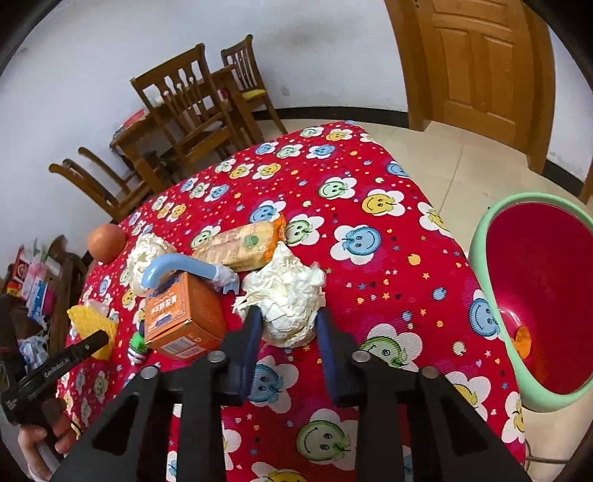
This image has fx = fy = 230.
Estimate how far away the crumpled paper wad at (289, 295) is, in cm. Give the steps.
Real size ≈ 4.1 cm
Opposite edges: (265, 323), (317, 265)
Apparent size = √((317 − 265)² + (323 − 265)²) = 78 px
Distance = focal length × real size / apparent size = 230 × 4.1 / 78 = 12.1 cm
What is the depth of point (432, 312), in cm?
11.5
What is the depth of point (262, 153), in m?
0.321
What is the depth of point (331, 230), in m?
0.181
